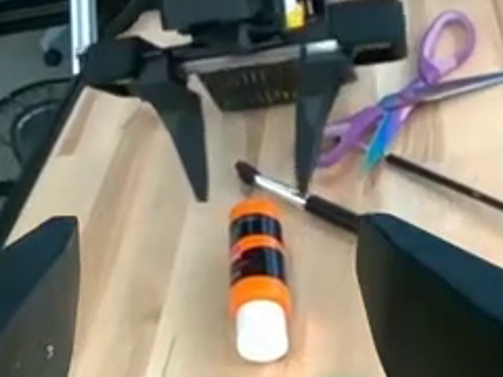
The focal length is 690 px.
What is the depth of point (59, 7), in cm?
78.5
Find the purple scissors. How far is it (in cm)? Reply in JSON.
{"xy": [372, 126], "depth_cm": 49.3}
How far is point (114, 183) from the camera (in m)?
0.531
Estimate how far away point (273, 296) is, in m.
0.371
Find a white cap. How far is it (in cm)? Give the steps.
Location: (260, 317)
Endpoints: (261, 300), (261, 361)
Size in pixels = 361 − 300 = 61 px
Physical size ≈ 3.2 cm
Depth = focal length × physical size ÷ size in pixels = 690 × 3.2 ÷ 61 = 36.2 cm
